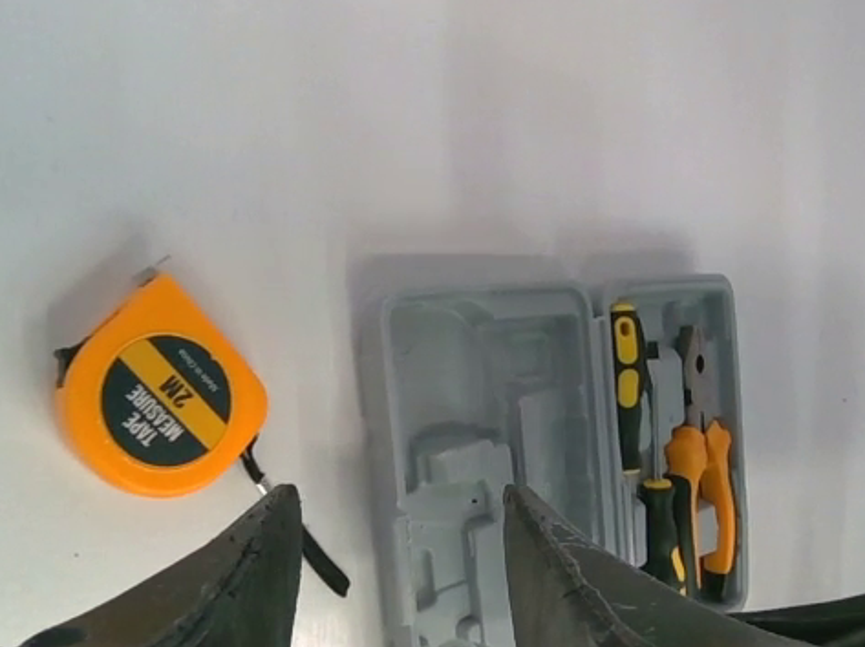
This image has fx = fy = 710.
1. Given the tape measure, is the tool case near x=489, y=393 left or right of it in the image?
right
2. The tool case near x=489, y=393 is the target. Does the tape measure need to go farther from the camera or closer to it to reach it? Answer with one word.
farther
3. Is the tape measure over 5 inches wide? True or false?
False
